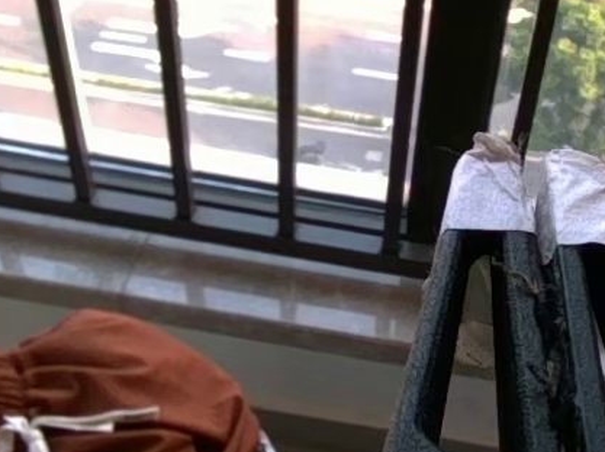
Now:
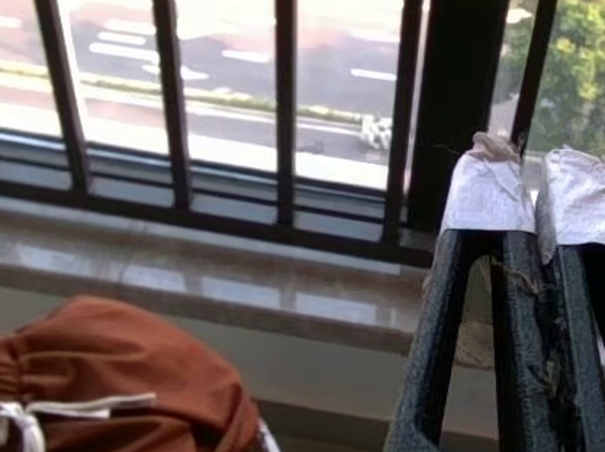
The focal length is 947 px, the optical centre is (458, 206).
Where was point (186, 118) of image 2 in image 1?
[188, 122]
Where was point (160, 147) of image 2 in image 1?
[162, 157]
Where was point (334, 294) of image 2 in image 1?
[334, 305]
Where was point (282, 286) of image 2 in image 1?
[283, 296]
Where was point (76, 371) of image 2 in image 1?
[80, 385]
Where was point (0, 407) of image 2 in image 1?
[6, 421]
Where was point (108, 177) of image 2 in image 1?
[110, 189]
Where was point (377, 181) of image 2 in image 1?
[377, 193]
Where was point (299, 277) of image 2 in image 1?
[300, 288]
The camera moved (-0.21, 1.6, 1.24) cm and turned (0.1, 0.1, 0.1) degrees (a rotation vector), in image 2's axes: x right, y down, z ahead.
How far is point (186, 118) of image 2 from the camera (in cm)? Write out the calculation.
Same point in image 1: (188, 122)
Lens distortion: small
Without the rotation = (188, 122) rotated by (-0.1, -0.1, -0.1) degrees = (186, 124)
Shift in y = 124 - 118 = 6 px, too small to triangulate
Depth by eye: about 106.0 cm
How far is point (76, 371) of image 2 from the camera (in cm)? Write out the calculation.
Same point in image 1: (80, 385)
Lens distortion: small
Without the rotation = (80, 385) rotated by (-0.1, -0.1, -0.1) degrees = (78, 387)
Shift in y = 387 - 371 = 16 px
Pixels from centre = 387 - 206 = 181 px
Depth = (focal length * move down - pixels from centre * move ahead) / shift = (947 * 1.6 - 181 * 1.24) / 16 = (1515.2 - 224.44) / 16 = 1290.76 / 16 = 80.7 cm
